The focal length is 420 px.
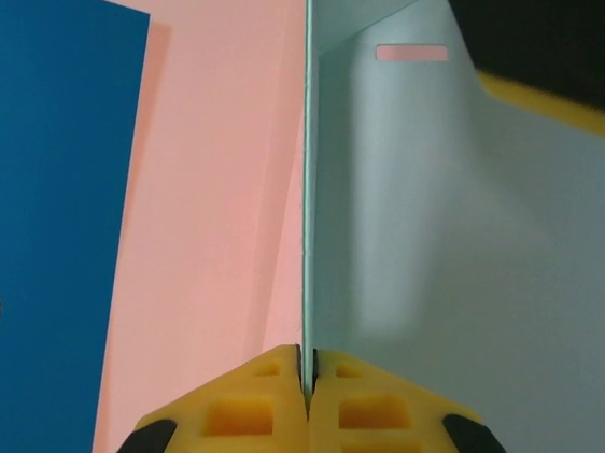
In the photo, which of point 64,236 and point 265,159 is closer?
point 64,236

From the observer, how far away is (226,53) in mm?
331

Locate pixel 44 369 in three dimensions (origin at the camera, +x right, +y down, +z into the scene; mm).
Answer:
(-191, 106, 314)

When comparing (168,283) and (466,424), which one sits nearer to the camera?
(466,424)

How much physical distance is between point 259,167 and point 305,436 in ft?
1.005

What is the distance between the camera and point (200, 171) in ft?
1.106

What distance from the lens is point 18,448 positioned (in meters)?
0.314

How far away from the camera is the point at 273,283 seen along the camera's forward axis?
36.3 cm

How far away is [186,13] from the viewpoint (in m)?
0.316

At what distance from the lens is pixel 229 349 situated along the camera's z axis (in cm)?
36.9

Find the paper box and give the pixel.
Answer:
(476, 258)

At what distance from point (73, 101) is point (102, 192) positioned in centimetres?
6.7

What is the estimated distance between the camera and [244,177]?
1.153 ft

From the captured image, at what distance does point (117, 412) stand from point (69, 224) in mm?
155

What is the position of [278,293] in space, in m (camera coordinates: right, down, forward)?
(-0.020, 0.055, 0.351)

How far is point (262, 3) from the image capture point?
336mm

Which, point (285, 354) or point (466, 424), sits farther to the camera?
point (285, 354)
